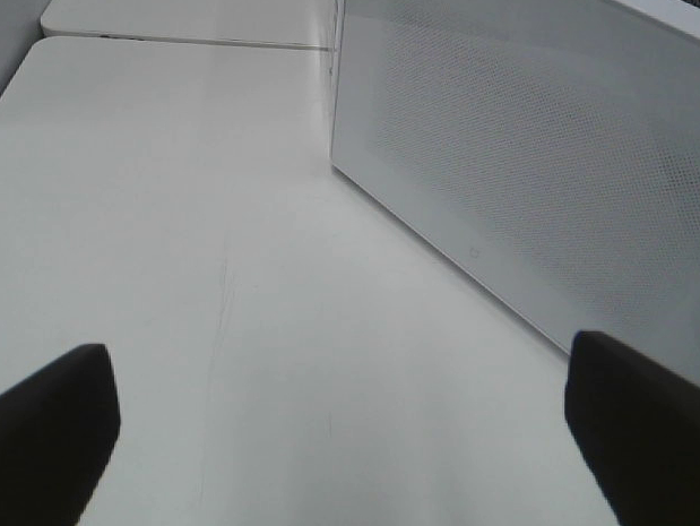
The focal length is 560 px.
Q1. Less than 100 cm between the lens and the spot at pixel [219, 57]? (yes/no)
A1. Yes.

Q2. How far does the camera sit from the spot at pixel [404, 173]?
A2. The estimated depth of the spot at pixel [404, 173] from the camera is 46.9 cm.

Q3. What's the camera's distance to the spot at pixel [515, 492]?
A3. From the lens, the spot at pixel [515, 492] is about 36.2 cm away.

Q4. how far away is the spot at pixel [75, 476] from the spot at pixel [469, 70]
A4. The direct distance between the spot at pixel [469, 70] and the spot at pixel [75, 476] works out to 33.4 cm.

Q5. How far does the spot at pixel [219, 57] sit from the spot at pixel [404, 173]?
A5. The distance separating the spot at pixel [404, 173] and the spot at pixel [219, 57] is roughly 33.2 cm.

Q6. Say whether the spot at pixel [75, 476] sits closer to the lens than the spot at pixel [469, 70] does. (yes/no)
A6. Yes.

